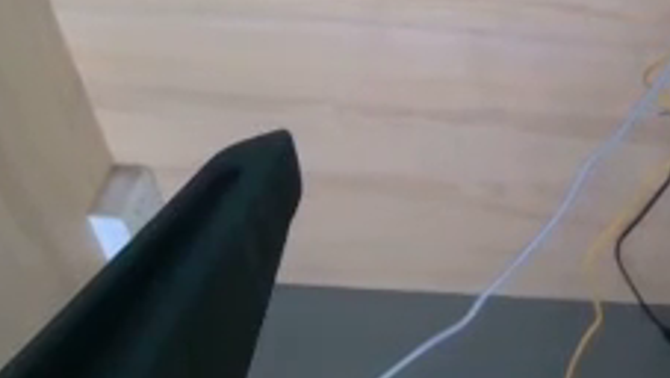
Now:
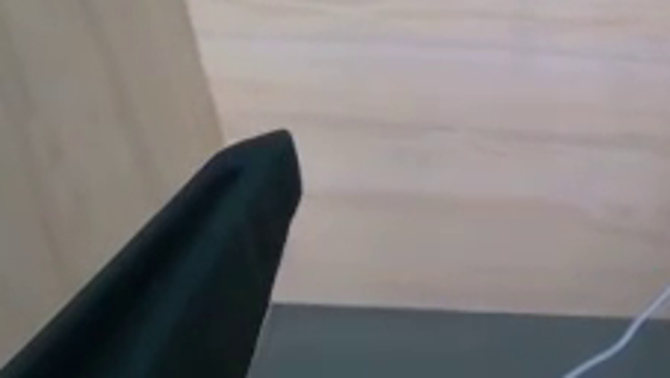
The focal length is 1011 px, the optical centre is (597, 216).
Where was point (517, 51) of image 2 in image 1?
[370, 24]
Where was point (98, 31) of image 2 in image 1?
out of view
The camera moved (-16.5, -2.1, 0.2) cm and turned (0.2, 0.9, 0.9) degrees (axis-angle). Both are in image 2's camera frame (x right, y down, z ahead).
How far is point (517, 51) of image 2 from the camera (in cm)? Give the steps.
In image 1: (370, 24)
Lens distortion: small
Without the rotation = (370, 24) rotated by (-0.2, -0.9, -0.9) degrees = (350, 31)
Parallax in x = 350 - 517 = -167 px
Pixels from centre = 350 - 597 = -247 px
Depth = (focal length * move right - pixels from centre * move ahead) / parallax = (1011 * (-16.5) - (-247) * 0.2) / (-167) = (-16681.5 - (-49.4)) / (-167) = -16632.1 / (-167) = 99.6 cm
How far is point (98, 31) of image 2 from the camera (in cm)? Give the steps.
In image 1: out of view, so can't triangulate
Depth by eye: about 79.6 cm
